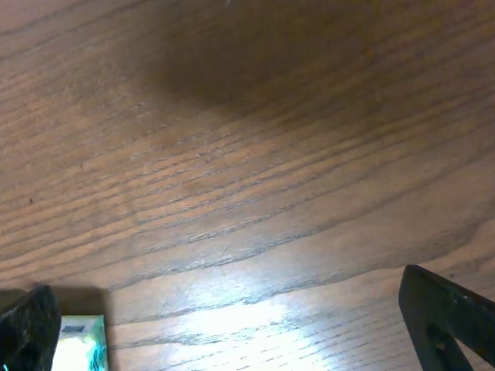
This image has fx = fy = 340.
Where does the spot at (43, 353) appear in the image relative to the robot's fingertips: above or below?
below
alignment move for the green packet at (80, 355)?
left 73 millimeters and down 85 millimeters
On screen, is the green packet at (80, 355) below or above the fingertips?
below
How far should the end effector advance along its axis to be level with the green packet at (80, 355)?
51 millimeters
